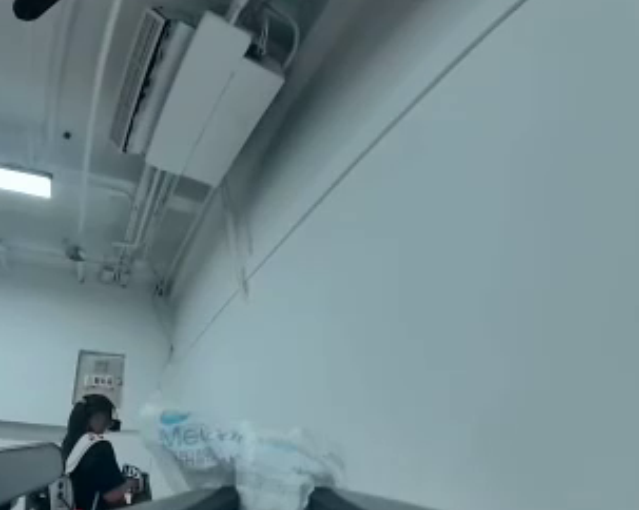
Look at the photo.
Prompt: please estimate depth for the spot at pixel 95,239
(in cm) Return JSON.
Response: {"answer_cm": 273.6}

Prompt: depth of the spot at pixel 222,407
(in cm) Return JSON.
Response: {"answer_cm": 173.5}

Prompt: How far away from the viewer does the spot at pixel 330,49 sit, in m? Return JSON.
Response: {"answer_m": 1.818}

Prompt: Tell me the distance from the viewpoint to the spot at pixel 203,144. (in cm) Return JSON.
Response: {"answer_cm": 188.0}

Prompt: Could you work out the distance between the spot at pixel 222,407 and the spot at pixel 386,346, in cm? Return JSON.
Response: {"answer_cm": 130.6}

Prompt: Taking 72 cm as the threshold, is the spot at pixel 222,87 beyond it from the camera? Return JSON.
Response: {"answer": true}

